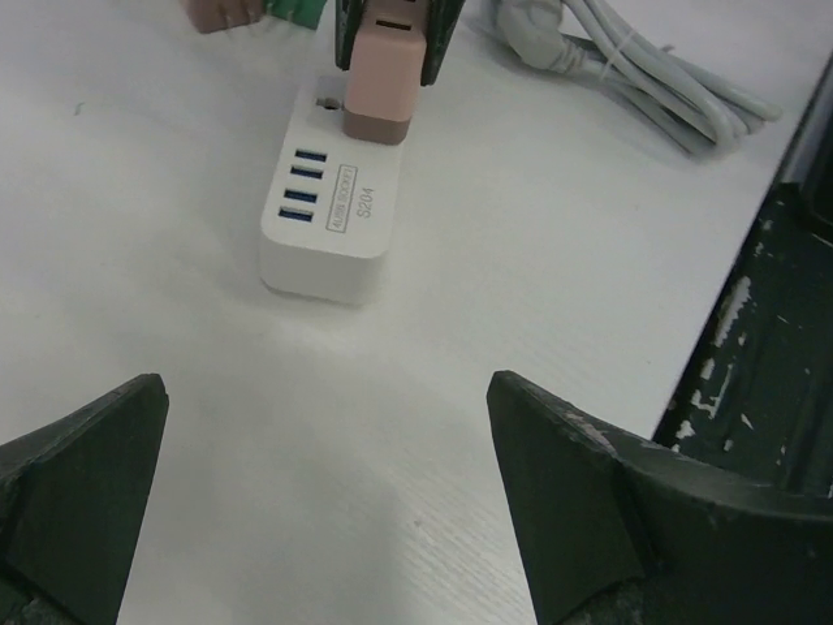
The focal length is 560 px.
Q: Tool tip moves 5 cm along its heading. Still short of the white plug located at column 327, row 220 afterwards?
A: Yep.
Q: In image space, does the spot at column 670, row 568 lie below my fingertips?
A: Yep.
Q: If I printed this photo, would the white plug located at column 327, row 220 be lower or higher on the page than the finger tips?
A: Higher.
